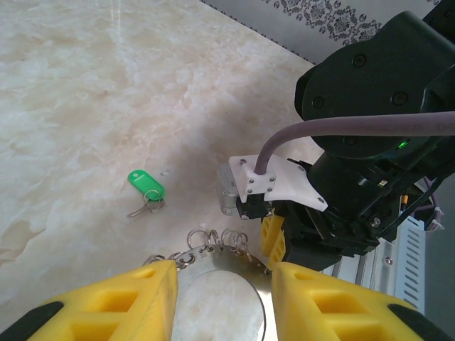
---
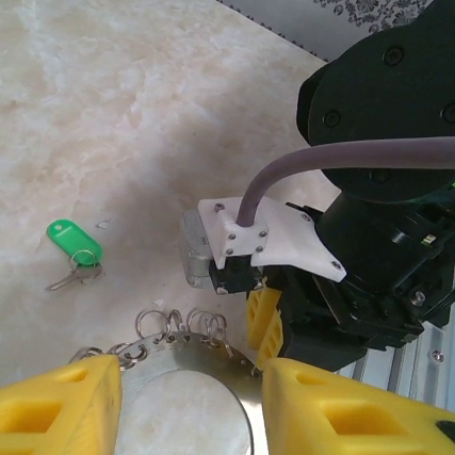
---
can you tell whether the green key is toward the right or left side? left
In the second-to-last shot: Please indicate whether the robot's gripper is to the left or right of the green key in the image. right
